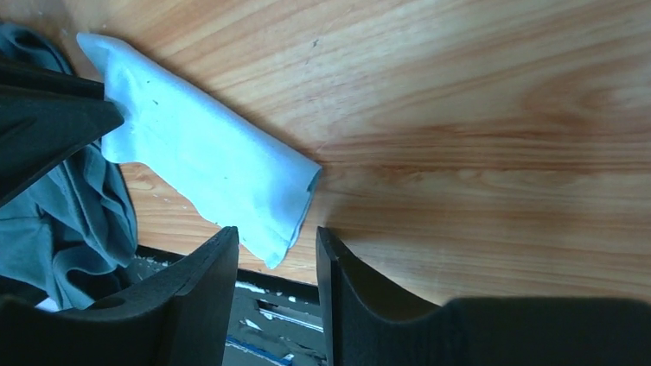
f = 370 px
How far are the tips of the gripper jaws from the cloth located at column 242, row 176? Round it.
3cm
